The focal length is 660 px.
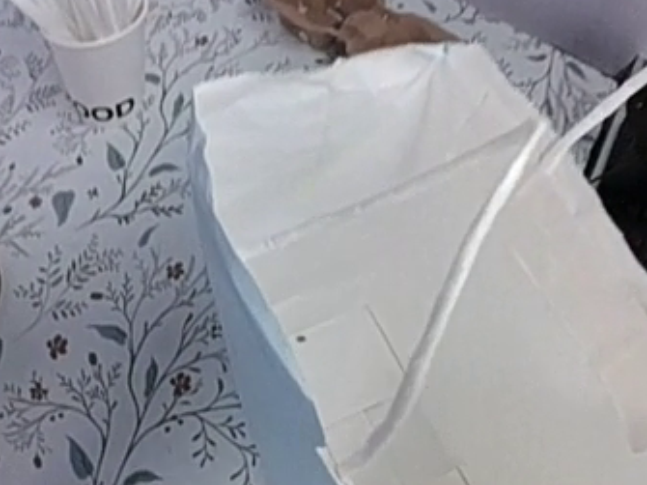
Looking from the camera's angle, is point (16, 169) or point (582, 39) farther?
point (582, 39)

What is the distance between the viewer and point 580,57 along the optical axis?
729mm

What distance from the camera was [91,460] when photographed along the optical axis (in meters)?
0.407

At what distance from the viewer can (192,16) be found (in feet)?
2.084

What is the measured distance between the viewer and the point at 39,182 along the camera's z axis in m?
0.516

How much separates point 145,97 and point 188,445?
1.025 feet

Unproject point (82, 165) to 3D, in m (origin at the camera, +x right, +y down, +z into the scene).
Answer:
(-0.204, -0.065, 0.529)

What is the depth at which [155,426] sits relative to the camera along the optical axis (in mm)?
423

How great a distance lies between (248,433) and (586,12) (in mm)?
583

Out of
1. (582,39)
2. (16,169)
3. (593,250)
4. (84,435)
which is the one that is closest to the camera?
(593,250)

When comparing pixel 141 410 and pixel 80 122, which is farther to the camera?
pixel 80 122

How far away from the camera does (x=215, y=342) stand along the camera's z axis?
1.505 ft

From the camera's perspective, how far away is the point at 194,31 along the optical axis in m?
0.623

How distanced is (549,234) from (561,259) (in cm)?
1.1

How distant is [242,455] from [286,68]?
0.357m

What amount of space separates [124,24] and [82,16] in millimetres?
33

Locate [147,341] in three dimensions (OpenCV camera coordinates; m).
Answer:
(-0.126, 0.069, 0.455)

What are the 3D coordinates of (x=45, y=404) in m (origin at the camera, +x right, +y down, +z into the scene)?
(-0.195, 0.110, 0.422)

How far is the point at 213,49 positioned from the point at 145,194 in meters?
0.177

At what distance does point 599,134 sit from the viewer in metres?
0.610

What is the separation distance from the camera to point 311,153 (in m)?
0.256

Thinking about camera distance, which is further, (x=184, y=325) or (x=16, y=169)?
(x=16, y=169)

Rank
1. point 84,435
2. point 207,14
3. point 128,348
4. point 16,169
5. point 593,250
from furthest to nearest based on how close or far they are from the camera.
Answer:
point 207,14 > point 16,169 > point 128,348 > point 84,435 > point 593,250
